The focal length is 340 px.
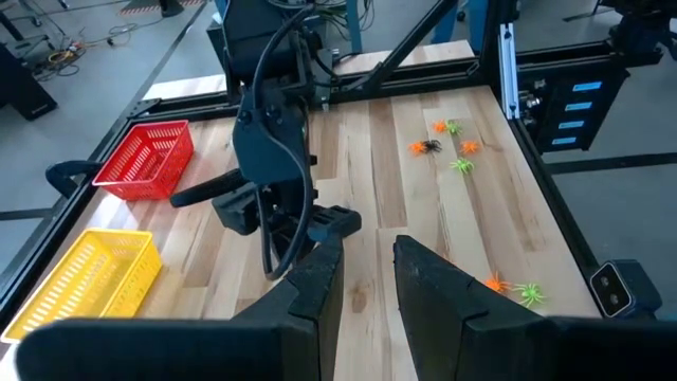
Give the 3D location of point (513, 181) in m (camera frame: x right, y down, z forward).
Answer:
(0.244, -0.017, 0.482)

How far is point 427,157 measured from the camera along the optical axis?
0.54m

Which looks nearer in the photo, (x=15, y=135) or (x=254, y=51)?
(x=254, y=51)

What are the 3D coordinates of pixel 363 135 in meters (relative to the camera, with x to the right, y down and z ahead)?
(0.040, -0.101, 0.601)

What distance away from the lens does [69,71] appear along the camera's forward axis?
324.8cm

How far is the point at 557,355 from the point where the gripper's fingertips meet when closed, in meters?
0.07

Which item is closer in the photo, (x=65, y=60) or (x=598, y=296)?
(x=598, y=296)

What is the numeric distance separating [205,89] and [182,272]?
475 millimetres

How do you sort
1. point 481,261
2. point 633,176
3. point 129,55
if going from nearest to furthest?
point 481,261, point 633,176, point 129,55

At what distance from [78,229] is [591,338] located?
69.5 centimetres

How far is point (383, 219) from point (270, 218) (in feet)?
0.61

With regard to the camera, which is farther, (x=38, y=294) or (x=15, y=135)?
(x=15, y=135)

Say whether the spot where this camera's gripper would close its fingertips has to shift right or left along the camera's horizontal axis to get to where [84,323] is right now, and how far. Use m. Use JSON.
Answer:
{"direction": "left", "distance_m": 0.037}

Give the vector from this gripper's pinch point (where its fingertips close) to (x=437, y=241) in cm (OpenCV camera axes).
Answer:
(11.3, 4.3, 32.8)

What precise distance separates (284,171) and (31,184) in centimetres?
265.0

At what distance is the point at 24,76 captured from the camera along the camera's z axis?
8.456 ft

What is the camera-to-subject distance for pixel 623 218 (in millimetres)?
1308

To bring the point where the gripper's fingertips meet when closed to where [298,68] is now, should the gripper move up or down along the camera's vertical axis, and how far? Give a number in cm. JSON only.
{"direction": "up", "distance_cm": 13.7}

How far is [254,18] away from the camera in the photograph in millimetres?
319

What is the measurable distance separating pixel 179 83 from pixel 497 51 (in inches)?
27.85

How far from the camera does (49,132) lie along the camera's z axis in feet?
8.32

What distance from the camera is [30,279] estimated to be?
19.39 inches

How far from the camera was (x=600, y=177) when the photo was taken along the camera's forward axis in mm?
1451

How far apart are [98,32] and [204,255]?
4524 mm

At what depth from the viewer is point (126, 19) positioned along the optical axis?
389.8cm

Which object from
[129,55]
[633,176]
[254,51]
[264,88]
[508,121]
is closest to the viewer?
[264,88]

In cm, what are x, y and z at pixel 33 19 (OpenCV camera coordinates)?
(-354.8, -200.8, 393.1)
